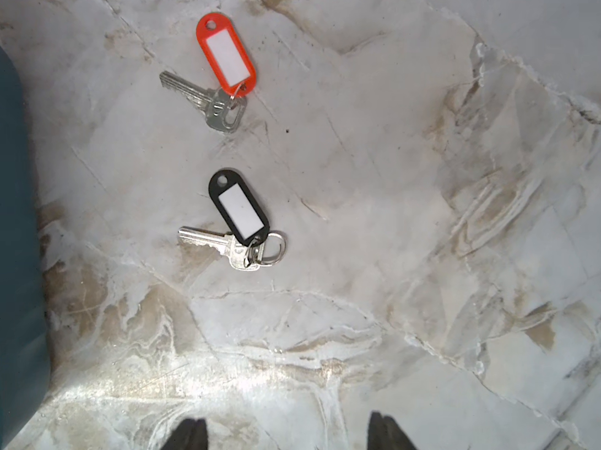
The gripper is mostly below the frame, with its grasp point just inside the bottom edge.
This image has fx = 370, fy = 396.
Prompt: would 10 inches of forward travel leave the gripper short of the red-tagged key near (217, 38)
(yes/no)
Response: no

Prompt: Find the left/right offset of the red-tagged key near (217, 38) relative to the tips of the gripper. [inches]
Response: 1.8 to the left

Prompt: Looking through the gripper camera, what's the vertical distance between the gripper's aim line and the red-tagged key near (217, 38), in inches?
Response: 3.3 up

